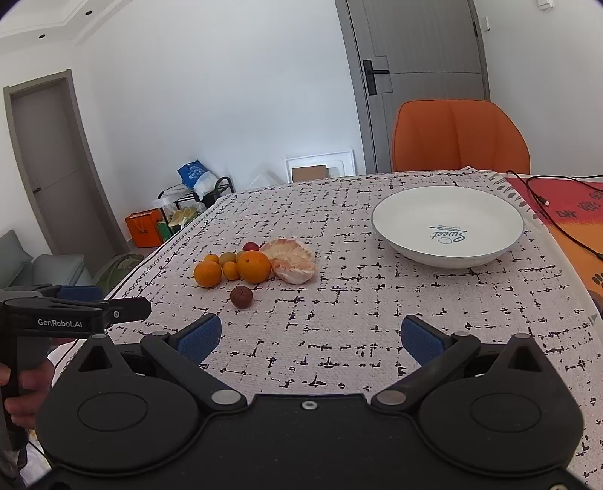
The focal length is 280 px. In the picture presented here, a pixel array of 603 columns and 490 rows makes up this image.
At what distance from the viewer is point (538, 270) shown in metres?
0.250

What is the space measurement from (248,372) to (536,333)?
268 millimetres

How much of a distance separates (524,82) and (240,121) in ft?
5.856

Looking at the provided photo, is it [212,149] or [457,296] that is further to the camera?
[212,149]

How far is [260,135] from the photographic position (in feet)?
6.006

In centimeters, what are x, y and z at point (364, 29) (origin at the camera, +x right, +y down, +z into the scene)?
(33.2, -133.7, 130.4)

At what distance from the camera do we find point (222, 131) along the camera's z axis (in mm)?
1865

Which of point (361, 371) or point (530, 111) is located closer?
point (361, 371)

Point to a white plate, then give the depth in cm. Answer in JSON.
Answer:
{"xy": [407, 211], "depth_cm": 39.7}

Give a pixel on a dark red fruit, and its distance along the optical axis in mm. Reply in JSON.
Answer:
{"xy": [241, 297], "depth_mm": 306}

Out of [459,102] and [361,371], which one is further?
[459,102]

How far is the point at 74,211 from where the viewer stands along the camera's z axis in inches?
75.20

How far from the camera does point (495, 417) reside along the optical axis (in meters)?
0.042

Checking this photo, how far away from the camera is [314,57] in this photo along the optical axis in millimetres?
1475

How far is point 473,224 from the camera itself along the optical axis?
1.151ft

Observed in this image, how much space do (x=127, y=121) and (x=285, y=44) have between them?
1.530 m

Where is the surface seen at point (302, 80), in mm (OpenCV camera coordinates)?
(-44, -1079, 1575)

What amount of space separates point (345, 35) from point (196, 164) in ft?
4.653

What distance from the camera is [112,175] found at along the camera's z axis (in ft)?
7.262
